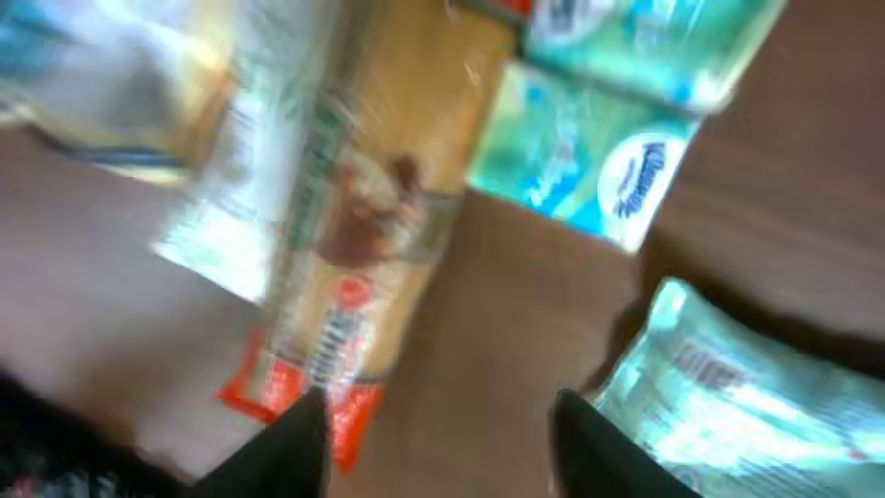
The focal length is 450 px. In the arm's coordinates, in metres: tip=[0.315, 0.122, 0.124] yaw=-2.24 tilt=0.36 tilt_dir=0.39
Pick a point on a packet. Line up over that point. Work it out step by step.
Packet: at (582, 145)
Spot straight below the gripper: (525, 253)
Error right in the picture ~ 0.022 m
Error up in the picture ~ 0.052 m
Picture right, in the arm's axes = (cos(yaw), sin(yaw)) = (cos(-2.24), sin(-2.24)) = (-0.620, -0.784)
Picture up, in the arm's axes = (-sin(yaw), cos(yaw)) = (0.784, -0.620)
Move = error right * picture right + error up * picture up = 0.022 * (-0.620, -0.784) + 0.052 * (0.784, -0.620) = (0.027, -0.049) m
Target = tip + move = (0.315, 0.122) + (0.027, -0.049) = (0.342, 0.073) m
Distance to move = sqrt(0.027**2 + (-0.049)**2) = 0.056 m
Lined up before the move (within 0.02 m)? 0.056 >= 0.02, so no
